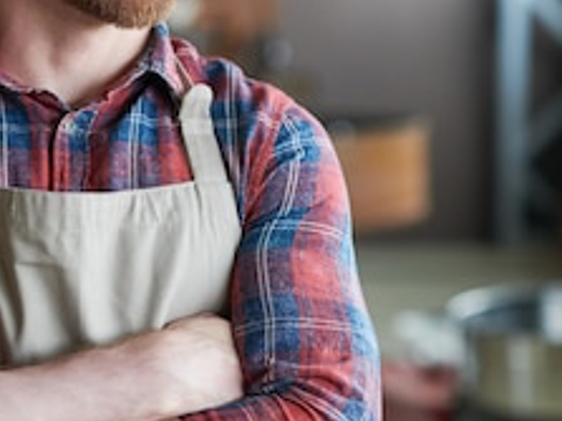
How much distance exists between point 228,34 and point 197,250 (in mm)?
5291

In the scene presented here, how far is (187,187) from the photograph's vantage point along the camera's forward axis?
5.40 feet

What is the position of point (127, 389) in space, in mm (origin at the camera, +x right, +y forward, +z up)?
(-125, 1565, -146)

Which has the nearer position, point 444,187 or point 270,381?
point 270,381

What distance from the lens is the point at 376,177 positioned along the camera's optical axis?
19.9ft

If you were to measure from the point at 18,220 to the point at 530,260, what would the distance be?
8.20 meters

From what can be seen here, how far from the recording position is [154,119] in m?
1.67

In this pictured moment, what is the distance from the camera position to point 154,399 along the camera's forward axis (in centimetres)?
157

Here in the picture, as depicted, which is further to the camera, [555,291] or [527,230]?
[527,230]

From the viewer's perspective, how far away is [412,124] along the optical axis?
6.31m

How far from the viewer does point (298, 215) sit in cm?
165

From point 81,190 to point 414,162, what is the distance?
4639mm

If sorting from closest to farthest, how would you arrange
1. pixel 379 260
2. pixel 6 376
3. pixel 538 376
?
pixel 6 376 → pixel 538 376 → pixel 379 260

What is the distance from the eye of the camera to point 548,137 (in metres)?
10.2

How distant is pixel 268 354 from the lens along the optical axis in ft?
5.30

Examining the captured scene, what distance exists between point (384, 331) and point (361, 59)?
284 cm

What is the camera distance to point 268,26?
7.13 metres

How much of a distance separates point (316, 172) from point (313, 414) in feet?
0.71

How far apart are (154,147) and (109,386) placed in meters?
0.22

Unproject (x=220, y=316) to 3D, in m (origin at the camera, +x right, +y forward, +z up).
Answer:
(-0.05, 1.66, -0.09)

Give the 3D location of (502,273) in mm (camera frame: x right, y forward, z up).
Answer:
(1066, 9233, -303)

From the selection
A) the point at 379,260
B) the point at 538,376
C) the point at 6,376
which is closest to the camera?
the point at 6,376
